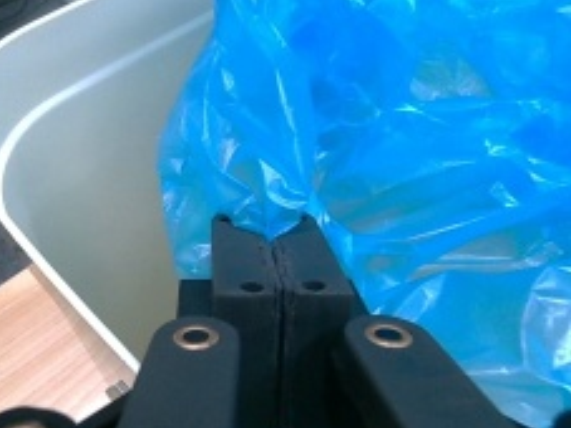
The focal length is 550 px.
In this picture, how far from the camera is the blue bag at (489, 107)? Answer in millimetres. Maybe 179mm.
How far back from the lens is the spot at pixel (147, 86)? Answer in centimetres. Around 16.6cm.
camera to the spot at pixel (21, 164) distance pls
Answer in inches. The depth is 5.3in.
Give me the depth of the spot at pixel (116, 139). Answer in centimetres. Estimated at 16.6cm.
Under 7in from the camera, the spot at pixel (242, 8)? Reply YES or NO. YES
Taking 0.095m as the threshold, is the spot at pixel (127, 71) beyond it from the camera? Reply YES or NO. YES
